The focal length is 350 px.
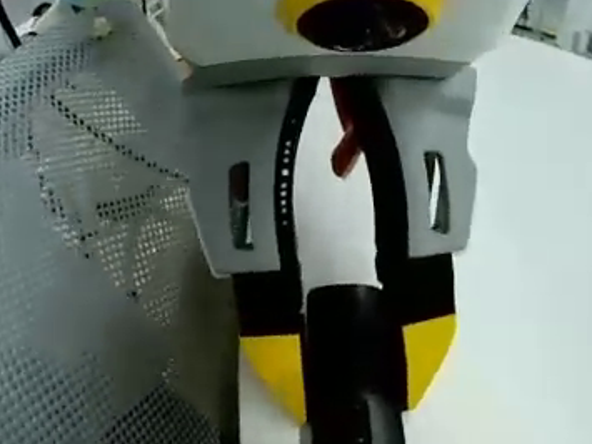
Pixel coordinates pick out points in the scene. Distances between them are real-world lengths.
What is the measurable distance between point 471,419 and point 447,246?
85mm

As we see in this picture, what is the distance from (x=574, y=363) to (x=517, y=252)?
0.078 metres

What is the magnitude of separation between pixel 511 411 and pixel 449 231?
0.322 ft

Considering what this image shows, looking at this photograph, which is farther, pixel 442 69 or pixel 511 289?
pixel 511 289

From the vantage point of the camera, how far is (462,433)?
0.399 feet

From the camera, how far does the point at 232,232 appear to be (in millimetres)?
112

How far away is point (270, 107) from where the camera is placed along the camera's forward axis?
3.88 inches

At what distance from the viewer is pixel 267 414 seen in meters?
0.138

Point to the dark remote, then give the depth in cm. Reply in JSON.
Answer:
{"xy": [352, 366], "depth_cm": 13.5}

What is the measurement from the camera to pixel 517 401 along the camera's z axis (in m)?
0.126

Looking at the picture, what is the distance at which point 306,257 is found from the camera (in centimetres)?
19.6

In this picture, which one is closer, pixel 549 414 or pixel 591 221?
pixel 549 414

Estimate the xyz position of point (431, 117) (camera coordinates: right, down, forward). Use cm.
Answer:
(3.9, -3.3, 9.8)

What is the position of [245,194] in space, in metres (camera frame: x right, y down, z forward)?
(-0.016, -0.009, 0.114)

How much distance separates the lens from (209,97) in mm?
97

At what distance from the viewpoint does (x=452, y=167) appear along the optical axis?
103mm

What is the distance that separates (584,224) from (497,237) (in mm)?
88

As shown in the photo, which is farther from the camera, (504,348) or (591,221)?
(591,221)
